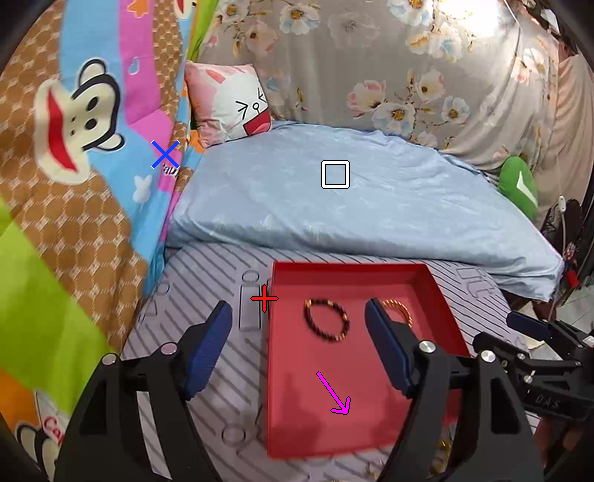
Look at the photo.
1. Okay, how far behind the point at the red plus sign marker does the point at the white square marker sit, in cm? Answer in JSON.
{"answer_cm": 26.8}
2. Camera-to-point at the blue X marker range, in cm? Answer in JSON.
{"answer_cm": 39.3}
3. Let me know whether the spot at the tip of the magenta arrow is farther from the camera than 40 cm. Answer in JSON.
{"answer": false}
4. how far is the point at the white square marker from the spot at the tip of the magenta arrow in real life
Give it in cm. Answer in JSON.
{"answer_cm": 53.3}
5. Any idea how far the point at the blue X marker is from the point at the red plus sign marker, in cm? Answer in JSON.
{"answer_cm": 35.5}
